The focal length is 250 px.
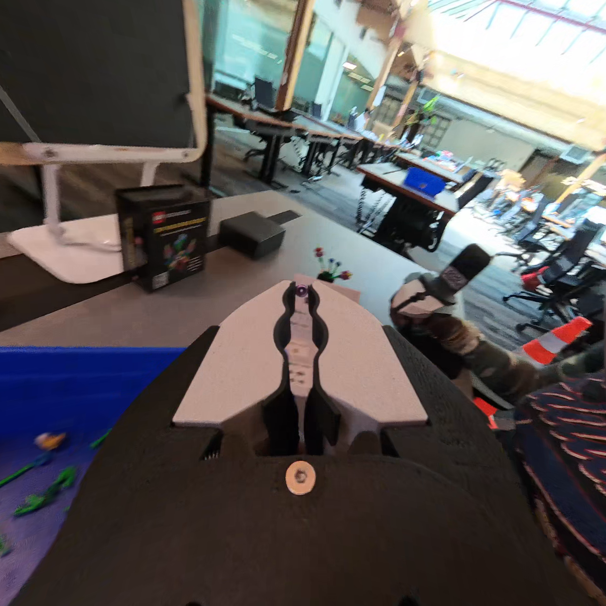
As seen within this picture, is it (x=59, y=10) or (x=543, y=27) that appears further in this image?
(x=543, y=27)

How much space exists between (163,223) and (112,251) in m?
0.156

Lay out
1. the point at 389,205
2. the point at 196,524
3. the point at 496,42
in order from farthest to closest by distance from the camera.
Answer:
the point at 496,42, the point at 389,205, the point at 196,524

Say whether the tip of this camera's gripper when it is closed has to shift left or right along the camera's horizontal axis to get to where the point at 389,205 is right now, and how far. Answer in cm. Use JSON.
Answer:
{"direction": "right", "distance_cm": 139.1}

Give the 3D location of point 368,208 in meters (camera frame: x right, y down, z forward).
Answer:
(1.006, -1.450, 3.888)

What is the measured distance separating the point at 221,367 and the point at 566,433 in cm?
41.5

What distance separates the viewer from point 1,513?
181mm

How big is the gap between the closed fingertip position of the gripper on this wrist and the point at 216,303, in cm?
30.7

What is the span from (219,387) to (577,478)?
388 mm

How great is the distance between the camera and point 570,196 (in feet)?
14.958

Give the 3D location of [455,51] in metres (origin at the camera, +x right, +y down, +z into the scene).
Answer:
(2.923, -4.805, 4.859)

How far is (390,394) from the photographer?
7.0cm

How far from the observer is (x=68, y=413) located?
217mm

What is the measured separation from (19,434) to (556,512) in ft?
1.676

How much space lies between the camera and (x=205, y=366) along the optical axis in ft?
0.256

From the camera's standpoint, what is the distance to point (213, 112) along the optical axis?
85.05 inches

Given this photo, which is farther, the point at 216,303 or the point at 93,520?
the point at 216,303

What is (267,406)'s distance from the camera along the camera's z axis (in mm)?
68

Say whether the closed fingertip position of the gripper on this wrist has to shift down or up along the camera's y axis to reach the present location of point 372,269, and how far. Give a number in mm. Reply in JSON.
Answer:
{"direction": "up", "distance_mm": 84}

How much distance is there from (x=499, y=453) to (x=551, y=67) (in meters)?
7.230

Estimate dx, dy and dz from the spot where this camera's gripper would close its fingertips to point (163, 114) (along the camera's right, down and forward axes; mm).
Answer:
(-211, -278, 244)

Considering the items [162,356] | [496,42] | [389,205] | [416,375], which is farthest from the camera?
[496,42]

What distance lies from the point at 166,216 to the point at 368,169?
1.828 metres

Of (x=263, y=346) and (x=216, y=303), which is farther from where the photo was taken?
(x=216, y=303)

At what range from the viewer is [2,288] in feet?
1.034

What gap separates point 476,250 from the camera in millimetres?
396

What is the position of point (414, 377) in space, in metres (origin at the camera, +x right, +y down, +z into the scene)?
(0.033, 0.022, 0.075)
